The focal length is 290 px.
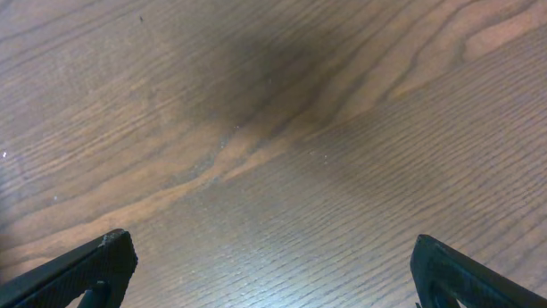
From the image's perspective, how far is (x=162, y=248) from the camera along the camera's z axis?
0.239m

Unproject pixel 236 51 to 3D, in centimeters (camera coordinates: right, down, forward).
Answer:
(-3.3, -9.2, 25.6)

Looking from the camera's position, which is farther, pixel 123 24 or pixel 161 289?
pixel 123 24

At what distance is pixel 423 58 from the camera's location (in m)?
0.237

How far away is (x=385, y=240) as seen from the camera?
22.1 cm

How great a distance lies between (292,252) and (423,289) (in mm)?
145

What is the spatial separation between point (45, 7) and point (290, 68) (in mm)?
263

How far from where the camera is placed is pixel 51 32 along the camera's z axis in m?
0.283

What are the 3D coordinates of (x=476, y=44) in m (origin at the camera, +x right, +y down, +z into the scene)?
(0.164, -0.089, 0.233)

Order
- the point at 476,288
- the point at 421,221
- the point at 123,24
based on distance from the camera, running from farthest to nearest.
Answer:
1. the point at 123,24
2. the point at 421,221
3. the point at 476,288

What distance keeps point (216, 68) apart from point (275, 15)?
71 mm

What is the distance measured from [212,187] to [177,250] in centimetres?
5.9

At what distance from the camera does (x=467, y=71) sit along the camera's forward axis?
231 millimetres

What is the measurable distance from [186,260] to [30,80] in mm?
234

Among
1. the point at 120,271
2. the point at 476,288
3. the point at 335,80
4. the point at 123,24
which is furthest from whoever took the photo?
the point at 123,24

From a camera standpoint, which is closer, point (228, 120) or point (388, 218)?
point (388, 218)

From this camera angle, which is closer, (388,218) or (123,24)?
(388,218)

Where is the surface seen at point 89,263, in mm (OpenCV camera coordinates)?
(-48, 29, 75)

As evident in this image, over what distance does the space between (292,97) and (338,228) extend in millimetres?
112

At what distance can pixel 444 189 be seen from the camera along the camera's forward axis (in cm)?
22.1

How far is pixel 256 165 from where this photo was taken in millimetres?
240

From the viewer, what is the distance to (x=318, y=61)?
0.247 meters

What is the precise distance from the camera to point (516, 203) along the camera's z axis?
0.214 m
